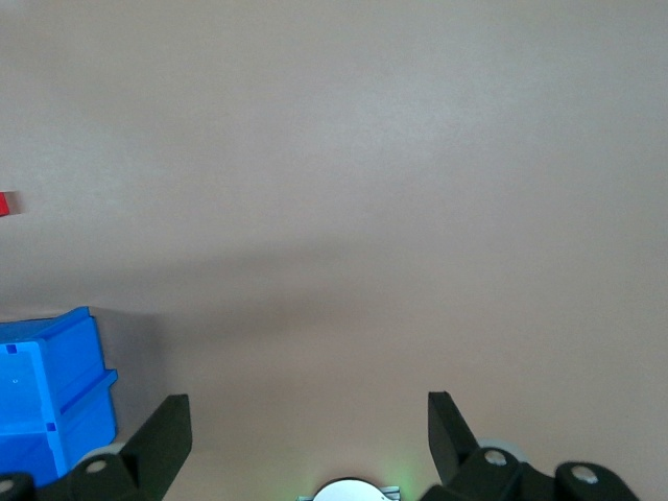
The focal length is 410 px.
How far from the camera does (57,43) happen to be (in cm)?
59.6

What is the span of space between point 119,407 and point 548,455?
0.762m

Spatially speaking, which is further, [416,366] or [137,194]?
[416,366]

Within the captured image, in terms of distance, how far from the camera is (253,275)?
0.656 m

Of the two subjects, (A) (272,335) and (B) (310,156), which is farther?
(A) (272,335)

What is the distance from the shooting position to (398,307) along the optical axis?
0.659 meters

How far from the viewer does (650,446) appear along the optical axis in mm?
692

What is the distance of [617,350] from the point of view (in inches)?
26.00

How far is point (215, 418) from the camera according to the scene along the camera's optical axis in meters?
0.710

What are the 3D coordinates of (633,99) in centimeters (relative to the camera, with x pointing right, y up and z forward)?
(43.4, 22.3, 58.6)

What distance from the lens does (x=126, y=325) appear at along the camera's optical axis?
681 mm

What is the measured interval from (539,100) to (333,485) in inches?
28.18

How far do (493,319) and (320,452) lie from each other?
0.380m

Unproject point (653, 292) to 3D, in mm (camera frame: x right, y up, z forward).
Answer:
(508, -65, 640)

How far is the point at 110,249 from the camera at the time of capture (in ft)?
2.153

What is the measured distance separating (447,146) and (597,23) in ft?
0.870

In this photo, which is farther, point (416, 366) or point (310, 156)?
point (416, 366)

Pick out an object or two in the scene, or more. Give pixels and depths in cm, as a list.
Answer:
- red cube [4,203]: 63.9 cm
